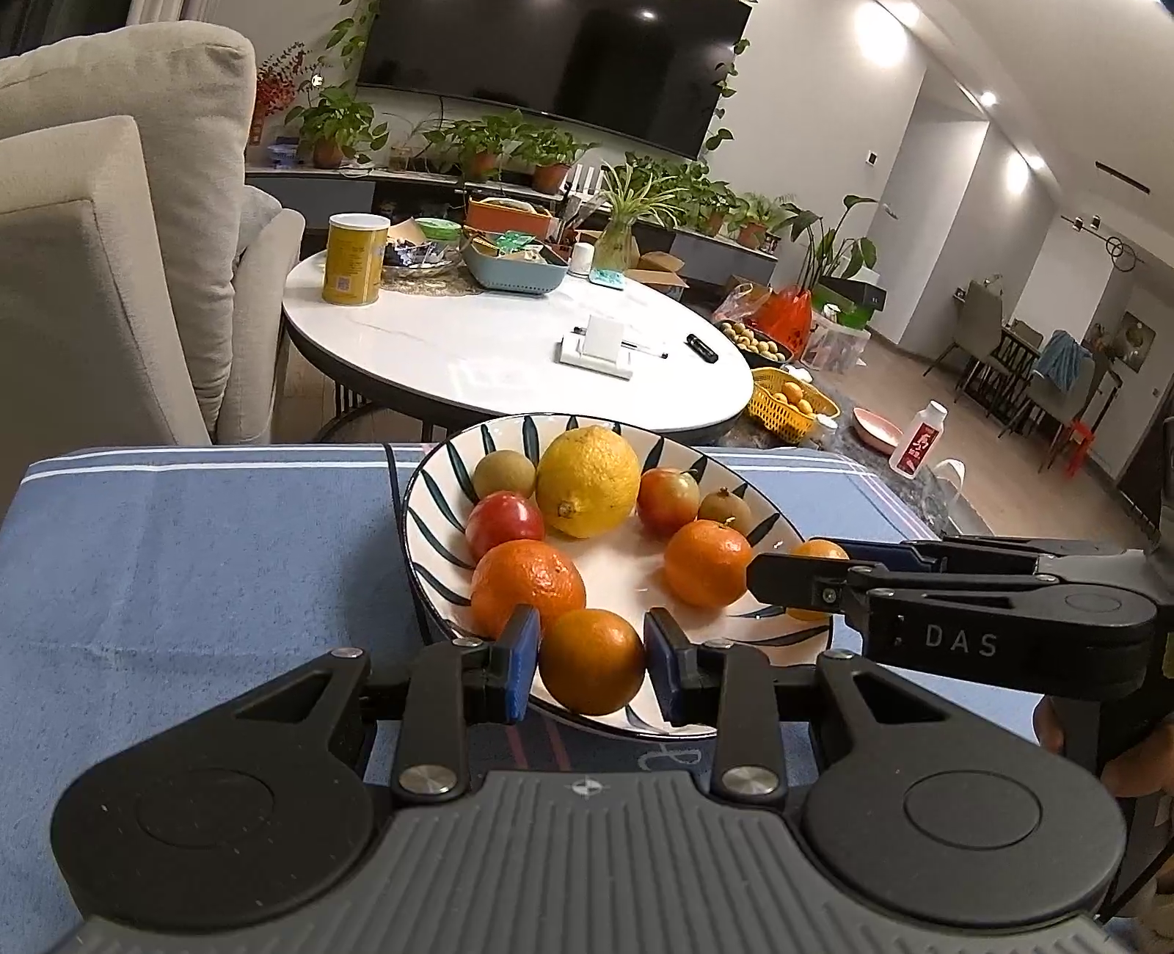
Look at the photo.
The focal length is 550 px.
Q1. Is a gripper opening of 3 cm wide enough to fit around the lemon @ 588,472? Answer yes or no.
A1. no

Q2. Which way must the blue cloth @ 165,581 move to reach the lemon @ 588,472, left or right?
A2. right

Q3. Relative position in the image: is the striped white bowl @ 617,564 right or left of the blue cloth @ 165,581?
A3. right

Q4. Which way, closer to the camera or farther from it, must the lemon @ 588,472 be carried to arrive at the yellow can @ 356,240?
A4. farther

